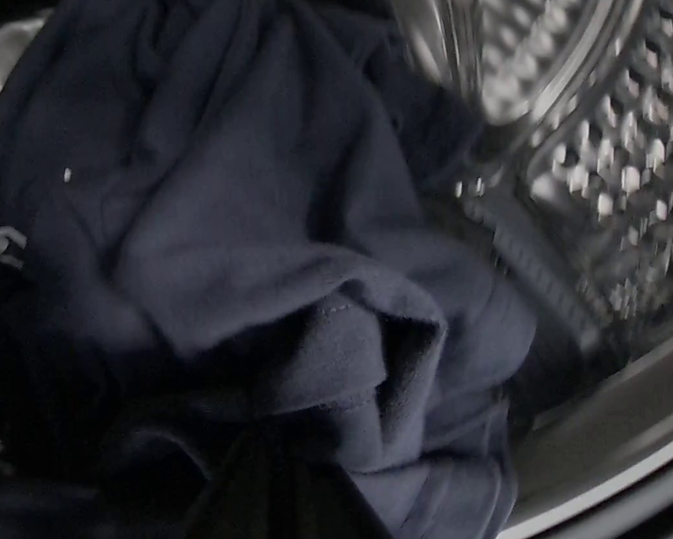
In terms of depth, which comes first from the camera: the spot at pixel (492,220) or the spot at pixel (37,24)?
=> Should be the spot at pixel (37,24).
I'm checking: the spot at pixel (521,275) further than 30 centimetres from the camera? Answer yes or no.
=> No
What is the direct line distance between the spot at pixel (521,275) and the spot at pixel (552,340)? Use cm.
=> Best guess: 4.3 centimetres.
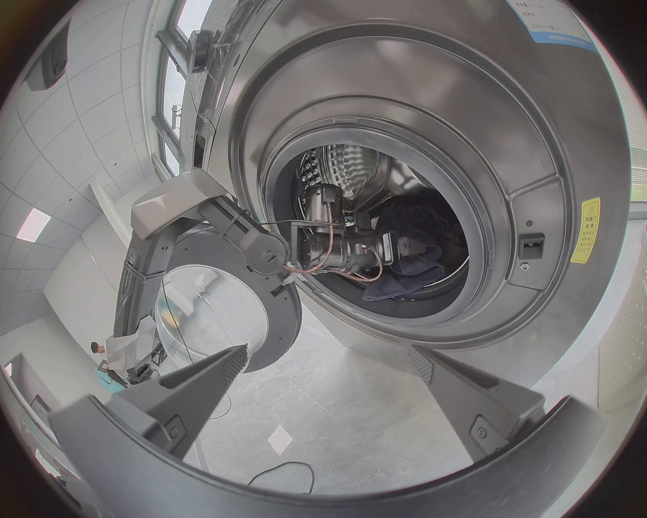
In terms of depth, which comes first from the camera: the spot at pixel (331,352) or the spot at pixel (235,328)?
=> Should be the spot at pixel (235,328).
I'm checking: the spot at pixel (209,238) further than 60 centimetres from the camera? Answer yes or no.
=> No
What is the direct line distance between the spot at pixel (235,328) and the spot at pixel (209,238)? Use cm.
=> Best guess: 22.8 centimetres.
